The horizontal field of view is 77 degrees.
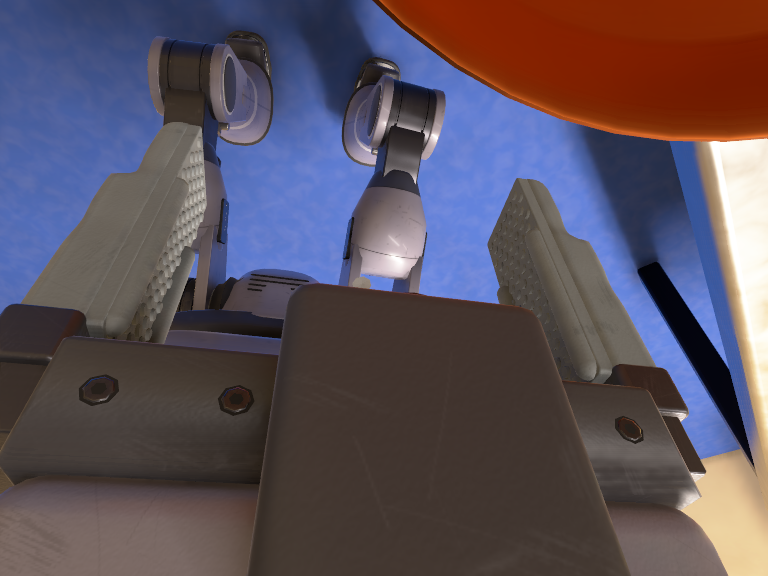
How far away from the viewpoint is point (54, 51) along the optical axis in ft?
3.493

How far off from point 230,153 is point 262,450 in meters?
1.299

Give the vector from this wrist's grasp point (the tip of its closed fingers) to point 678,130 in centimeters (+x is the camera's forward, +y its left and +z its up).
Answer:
(5.5, -13.5, 3.7)

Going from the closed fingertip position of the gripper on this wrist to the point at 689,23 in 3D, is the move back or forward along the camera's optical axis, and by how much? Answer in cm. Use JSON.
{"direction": "forward", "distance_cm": 8.1}

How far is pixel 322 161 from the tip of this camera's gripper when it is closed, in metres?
1.170

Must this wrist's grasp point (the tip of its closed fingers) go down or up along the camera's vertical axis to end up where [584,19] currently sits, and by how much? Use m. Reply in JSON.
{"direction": "up", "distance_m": 0.096}

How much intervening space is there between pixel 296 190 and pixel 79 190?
0.583 metres

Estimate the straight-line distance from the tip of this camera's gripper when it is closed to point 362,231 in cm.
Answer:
55.6

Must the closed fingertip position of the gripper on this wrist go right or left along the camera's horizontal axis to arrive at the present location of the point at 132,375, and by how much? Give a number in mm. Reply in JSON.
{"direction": "left", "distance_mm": 27}

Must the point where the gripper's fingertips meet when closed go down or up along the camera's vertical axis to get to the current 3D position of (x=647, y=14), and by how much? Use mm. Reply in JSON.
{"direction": "up", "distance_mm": 102}

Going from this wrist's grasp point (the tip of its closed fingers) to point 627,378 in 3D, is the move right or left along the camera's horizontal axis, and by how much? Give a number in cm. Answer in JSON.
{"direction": "right", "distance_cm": 5.7}

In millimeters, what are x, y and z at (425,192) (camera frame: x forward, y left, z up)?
(1354, -116, 266)

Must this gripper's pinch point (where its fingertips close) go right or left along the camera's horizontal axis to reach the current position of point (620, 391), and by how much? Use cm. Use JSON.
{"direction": "right", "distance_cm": 4.8}

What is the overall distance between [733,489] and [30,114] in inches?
127.35

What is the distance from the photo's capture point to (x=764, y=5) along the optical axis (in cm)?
23.4

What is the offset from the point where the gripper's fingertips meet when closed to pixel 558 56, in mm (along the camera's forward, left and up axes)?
(59, -85, 71)

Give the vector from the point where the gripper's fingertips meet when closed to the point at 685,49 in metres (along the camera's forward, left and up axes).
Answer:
(0.077, -0.152, 0.083)

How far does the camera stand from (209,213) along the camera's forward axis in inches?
26.59

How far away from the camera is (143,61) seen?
1.086 m

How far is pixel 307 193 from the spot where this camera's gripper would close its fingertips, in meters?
1.227
